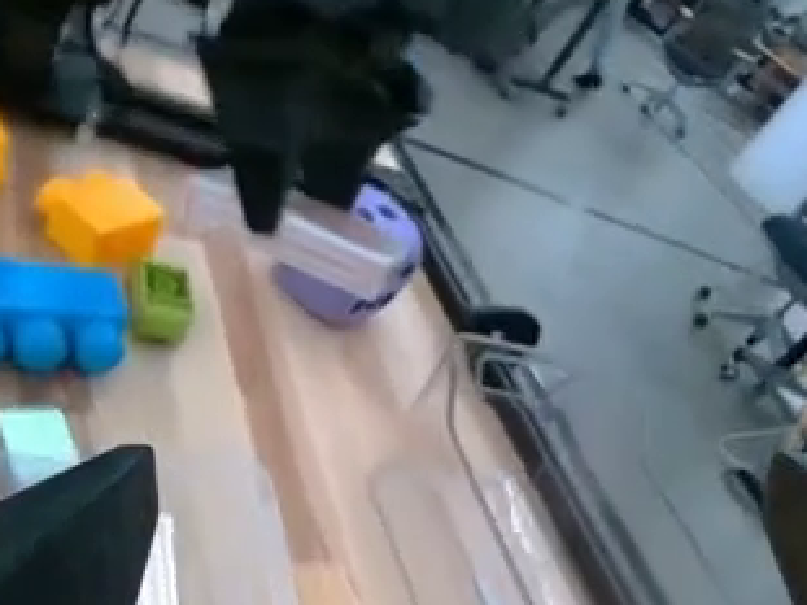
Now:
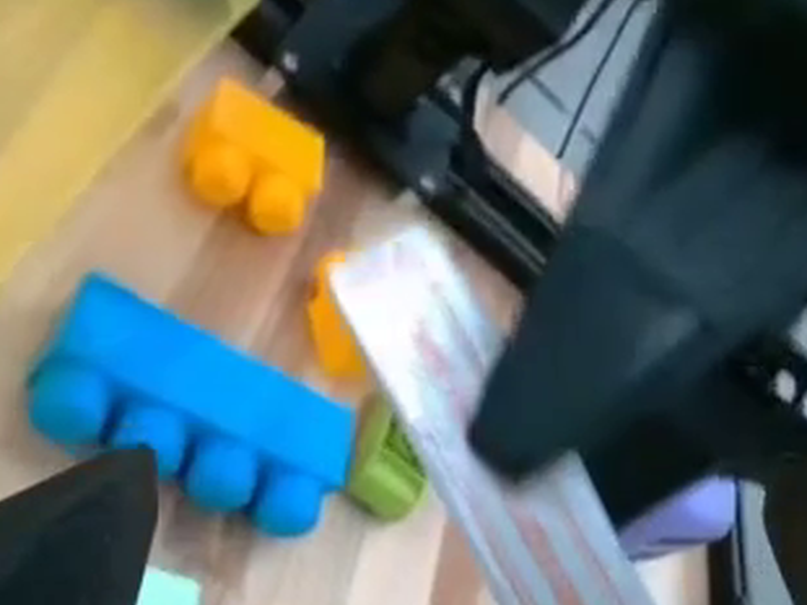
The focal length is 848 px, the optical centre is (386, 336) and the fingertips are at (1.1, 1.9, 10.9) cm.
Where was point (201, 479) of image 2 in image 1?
[24, 352]
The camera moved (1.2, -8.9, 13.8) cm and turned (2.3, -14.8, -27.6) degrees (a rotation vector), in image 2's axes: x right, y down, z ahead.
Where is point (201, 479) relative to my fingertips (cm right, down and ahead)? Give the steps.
In image 1: (24, 352)
Lens distortion: small
With the camera's turn undone = (24, 352) rotated by (-2.3, 14.8, 27.6) degrees = (278, 275)
Disparity in y = 275 - 479 = -204 px
Pixels from centre = 275 - 336 = -61 px
Depth = (focal length * move down - pixels from centre * move ahead) / disparity = (848 * (-8.9) - (-61) * 13.8) / (-204) = (-7547.2 - (-841.8)) / (-204) = -6705.4 / (-204) = 32.9 cm
Right of the camera = (x - centre x) * depth / focal length = (201 - 386) * 32.9 / 848 = -7.2 cm
Down from the camera = (y - centre y) * depth / focal length = (479 - 336) * 32.9 / 848 = 5.5 cm
Offset = (right, down, depth) - fingertips = (-7.2, 5.5, 32.9) - (1.1, 1.9, 10.9) = (-8.3, 3.6, 22.0) cm
Would closing now pinch that exact spot? no
